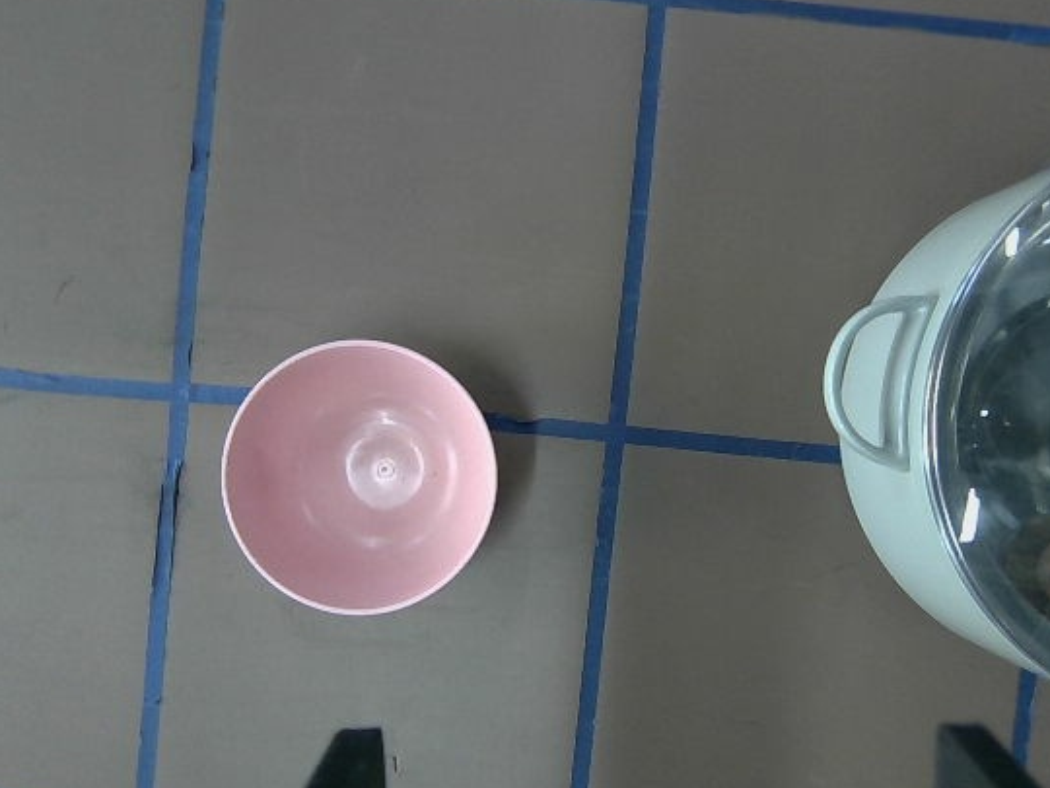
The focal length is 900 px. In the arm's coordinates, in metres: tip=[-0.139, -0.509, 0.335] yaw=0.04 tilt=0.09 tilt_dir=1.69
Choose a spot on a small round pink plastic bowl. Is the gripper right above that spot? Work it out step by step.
Small round pink plastic bowl: pixel (356, 462)
Where the gripper would land: (613, 522)
Gap right in the image ≈ -0.139 m
Gap up in the image ≈ 0.036 m
Image right, in the arm's axes = (cos(yaw), sin(yaw)) = (cos(0.04), sin(0.04)) = (0.999, 0.040)
Image up, in the arm's axes = (-sin(yaw), cos(yaw)) = (-0.040, 0.999)
Move = gap right × image right + gap up × image up = -0.139 × (0.999, 0.040) + 0.036 × (-0.040, 0.999) = (-0.140, 0.030) m
New position = tip + move = (-0.139, -0.509) + (-0.140, 0.030) = (-0.279, -0.479) m
Distance to move = √((-0.140)² + 0.030²) = 0.143 m
Lined up (within 0.02 m)? 0.143 ≥ 0.02, so no
